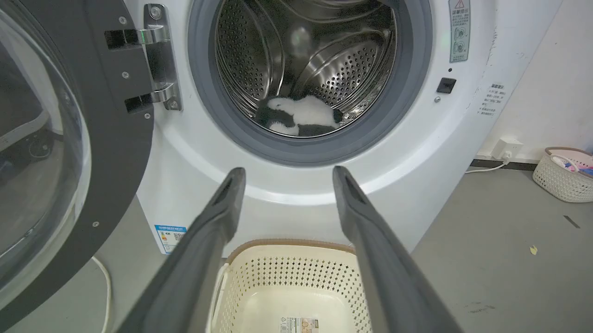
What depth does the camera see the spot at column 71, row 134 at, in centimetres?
22.7 cm or so.

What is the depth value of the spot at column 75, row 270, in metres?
It's 0.280 m away.

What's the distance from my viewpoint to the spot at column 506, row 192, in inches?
Its depth is about 36.1 in.

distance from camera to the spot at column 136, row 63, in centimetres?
It's roughly 26.7 cm from the lens.

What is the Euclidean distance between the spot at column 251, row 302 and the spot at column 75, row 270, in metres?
The distance is about 0.342 m.

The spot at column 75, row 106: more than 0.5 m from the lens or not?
No

